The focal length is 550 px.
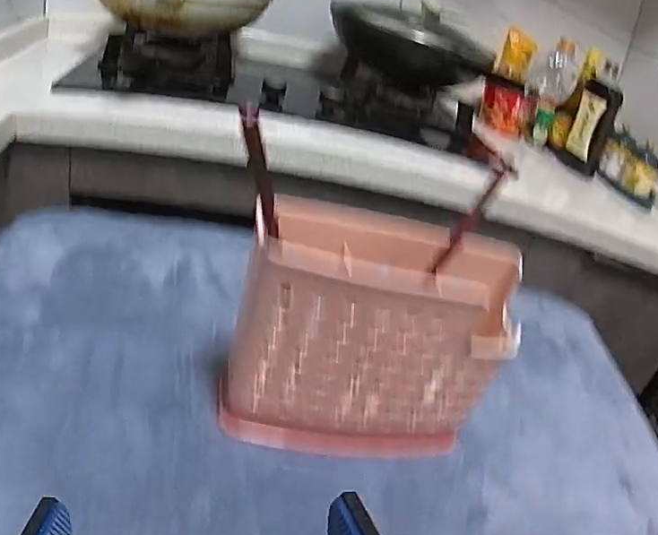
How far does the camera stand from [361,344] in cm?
32.9

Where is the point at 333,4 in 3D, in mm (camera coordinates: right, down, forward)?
(34, -501, 972)

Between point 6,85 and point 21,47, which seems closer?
point 6,85

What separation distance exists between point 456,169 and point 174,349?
0.570m

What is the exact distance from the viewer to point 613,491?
424 mm

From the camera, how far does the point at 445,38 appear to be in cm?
90.9

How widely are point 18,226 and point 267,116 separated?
0.408 meters

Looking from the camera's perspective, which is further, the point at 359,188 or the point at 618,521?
the point at 359,188

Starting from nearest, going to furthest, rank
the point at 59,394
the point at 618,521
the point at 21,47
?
1. the point at 59,394
2. the point at 618,521
3. the point at 21,47

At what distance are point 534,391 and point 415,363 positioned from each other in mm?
225

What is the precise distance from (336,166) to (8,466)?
567mm

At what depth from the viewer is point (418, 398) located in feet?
1.198

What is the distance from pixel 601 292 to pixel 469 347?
2.414ft

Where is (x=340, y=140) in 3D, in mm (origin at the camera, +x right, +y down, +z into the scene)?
(21, -182, 780)

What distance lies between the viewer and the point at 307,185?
0.760m

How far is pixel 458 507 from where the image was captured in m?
0.363

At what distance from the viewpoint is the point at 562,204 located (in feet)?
2.887

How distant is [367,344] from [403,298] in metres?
0.038

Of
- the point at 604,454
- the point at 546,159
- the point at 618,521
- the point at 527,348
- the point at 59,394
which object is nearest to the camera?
the point at 59,394

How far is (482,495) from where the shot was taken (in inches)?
14.92

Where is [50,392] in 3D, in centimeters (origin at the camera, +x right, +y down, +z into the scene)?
(-19.1, 8.4, 33.9)

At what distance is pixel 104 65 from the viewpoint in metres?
0.820
